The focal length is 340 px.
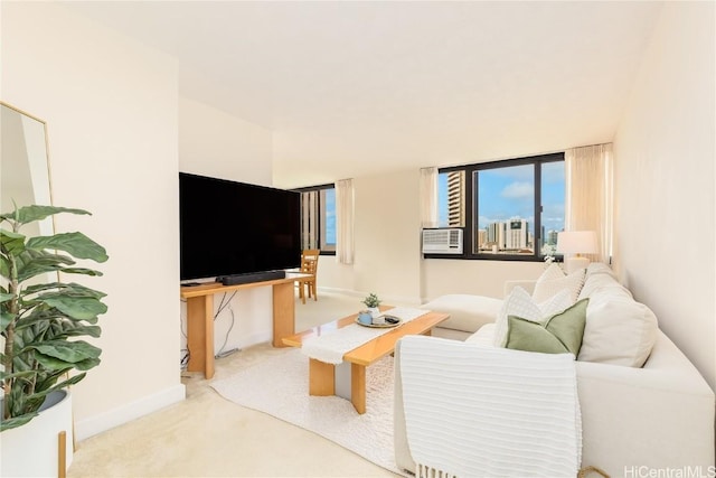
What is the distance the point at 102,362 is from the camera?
1926mm

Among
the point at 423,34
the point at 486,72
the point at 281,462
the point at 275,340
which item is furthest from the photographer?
the point at 275,340

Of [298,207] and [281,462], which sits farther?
[298,207]

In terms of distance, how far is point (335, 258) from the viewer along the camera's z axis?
7.02 metres

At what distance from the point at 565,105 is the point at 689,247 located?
84.1 inches

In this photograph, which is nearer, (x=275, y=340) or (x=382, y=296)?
(x=275, y=340)

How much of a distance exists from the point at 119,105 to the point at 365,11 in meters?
1.52

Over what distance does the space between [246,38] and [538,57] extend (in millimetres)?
1854

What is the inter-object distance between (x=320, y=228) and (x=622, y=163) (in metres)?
5.50

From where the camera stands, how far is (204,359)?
2.79 metres

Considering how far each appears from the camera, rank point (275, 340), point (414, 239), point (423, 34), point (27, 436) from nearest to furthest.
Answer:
point (27, 436)
point (423, 34)
point (275, 340)
point (414, 239)

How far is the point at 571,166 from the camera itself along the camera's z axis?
4449 mm

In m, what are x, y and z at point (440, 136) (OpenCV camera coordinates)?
(0.94, -1.18, 3.91)

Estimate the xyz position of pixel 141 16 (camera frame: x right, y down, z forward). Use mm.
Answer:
(-1171, -1204, 1850)

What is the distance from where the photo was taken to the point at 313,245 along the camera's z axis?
7.68m

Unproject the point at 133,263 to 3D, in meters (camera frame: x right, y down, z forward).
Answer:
(-1.36, 0.15, 2.08)

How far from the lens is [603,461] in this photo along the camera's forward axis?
119cm

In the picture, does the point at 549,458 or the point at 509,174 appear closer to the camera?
the point at 549,458

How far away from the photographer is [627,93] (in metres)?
2.77

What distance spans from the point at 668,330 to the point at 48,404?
2660mm

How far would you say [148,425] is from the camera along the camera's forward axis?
6.54 ft

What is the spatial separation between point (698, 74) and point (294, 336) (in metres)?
2.46

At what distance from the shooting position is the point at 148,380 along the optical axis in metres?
2.15
